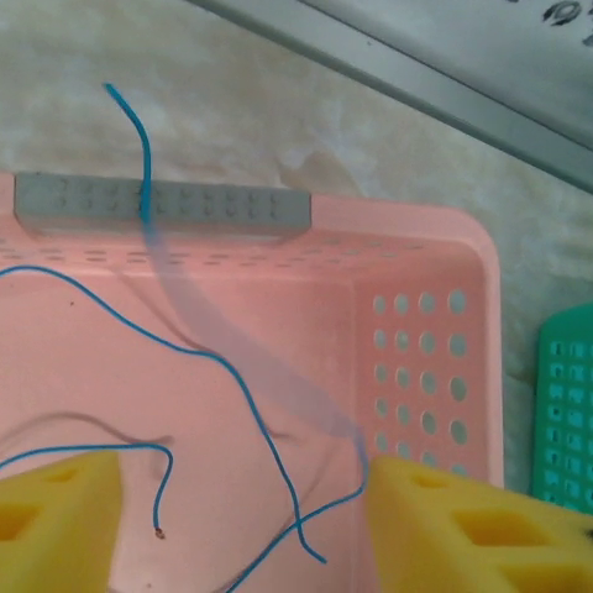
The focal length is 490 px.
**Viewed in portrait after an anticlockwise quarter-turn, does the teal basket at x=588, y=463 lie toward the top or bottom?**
Top

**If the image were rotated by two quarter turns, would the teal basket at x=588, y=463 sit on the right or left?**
Left

